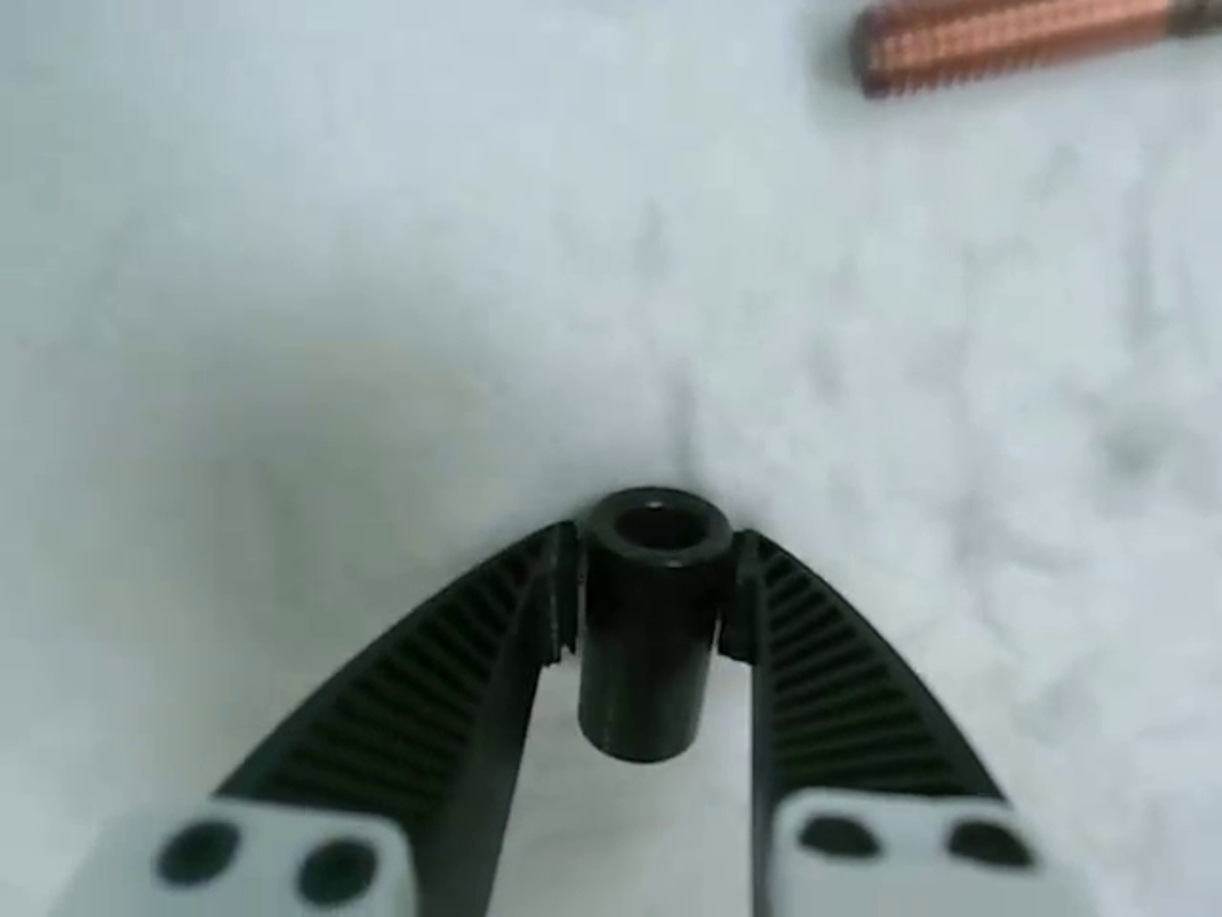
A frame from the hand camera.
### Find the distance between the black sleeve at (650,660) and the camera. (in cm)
roughly 12 cm

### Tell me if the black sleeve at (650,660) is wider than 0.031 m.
no

